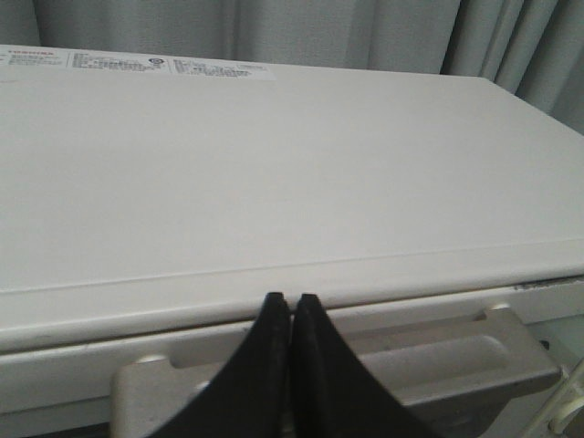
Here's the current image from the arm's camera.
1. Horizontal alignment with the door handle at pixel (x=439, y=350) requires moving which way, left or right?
right
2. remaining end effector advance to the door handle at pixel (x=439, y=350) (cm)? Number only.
1.5
